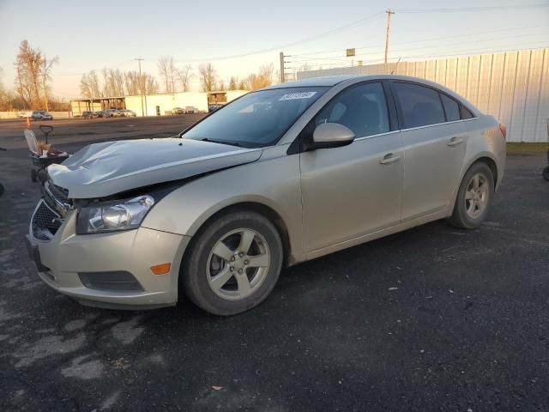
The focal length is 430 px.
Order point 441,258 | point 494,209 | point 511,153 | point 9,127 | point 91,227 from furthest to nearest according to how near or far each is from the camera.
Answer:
point 9,127, point 511,153, point 494,209, point 441,258, point 91,227

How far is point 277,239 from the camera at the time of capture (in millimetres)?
3166

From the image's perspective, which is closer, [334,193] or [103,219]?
[103,219]

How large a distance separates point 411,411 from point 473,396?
37 cm

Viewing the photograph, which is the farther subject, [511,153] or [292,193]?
[511,153]

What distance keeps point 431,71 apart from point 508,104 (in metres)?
2.65

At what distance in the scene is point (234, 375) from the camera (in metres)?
2.40

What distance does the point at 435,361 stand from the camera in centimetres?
249

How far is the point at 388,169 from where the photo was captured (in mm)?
3734

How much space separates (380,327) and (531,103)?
12.7 m

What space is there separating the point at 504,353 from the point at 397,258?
1.61 metres

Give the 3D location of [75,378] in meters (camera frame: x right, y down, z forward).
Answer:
(-1.11, 0.96, 2.40)

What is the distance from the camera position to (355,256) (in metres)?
4.20

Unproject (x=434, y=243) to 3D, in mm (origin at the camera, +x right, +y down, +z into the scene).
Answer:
(1691, 394, 4543)

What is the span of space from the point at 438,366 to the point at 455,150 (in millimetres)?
2584

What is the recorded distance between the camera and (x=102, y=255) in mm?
2584

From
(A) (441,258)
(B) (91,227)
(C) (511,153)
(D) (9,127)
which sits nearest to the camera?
(B) (91,227)

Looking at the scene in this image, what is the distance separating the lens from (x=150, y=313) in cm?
313

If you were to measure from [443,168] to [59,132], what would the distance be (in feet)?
94.9

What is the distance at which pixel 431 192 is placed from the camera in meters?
4.19

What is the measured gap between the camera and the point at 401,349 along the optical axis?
2615 mm

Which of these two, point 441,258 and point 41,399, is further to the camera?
point 441,258

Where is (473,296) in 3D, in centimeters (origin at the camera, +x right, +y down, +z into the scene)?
(153, 70, 330)
